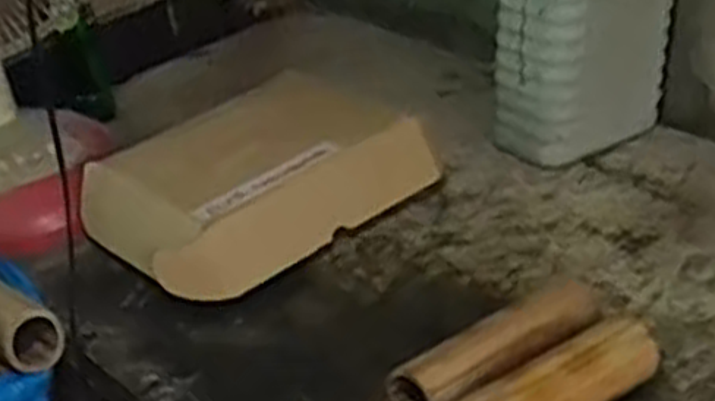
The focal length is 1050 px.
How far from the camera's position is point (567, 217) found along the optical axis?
3.397ft

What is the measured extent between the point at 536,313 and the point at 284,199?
268 mm

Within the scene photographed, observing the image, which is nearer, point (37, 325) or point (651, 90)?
point (37, 325)

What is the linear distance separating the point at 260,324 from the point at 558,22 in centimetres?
41.4

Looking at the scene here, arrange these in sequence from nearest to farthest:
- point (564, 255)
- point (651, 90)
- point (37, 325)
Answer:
1. point (37, 325)
2. point (564, 255)
3. point (651, 90)

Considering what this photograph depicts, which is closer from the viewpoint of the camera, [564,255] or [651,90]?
[564,255]

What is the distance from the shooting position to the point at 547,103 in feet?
3.573

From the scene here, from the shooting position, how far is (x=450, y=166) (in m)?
1.118

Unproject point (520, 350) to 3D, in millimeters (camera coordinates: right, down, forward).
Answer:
(124, 115, 797)

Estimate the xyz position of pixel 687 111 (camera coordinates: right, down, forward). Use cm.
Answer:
(35.6, -9.3, 116.8)

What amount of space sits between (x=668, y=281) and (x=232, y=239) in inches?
15.23

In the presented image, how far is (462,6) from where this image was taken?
1.396 m

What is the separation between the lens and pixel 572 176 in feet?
3.626

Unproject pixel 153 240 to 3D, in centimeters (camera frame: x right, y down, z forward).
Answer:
(-18.3, 3.6, 93.4)

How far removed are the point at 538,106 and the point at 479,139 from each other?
8.8 cm

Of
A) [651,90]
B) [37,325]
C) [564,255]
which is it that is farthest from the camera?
[651,90]

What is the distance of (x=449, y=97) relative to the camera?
1.242 metres

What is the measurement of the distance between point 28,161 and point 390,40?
55.8 centimetres

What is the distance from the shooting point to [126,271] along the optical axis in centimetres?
102.2

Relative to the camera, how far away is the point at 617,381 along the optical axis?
77.8 cm

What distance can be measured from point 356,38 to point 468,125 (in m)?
0.372

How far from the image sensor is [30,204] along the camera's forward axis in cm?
110.5
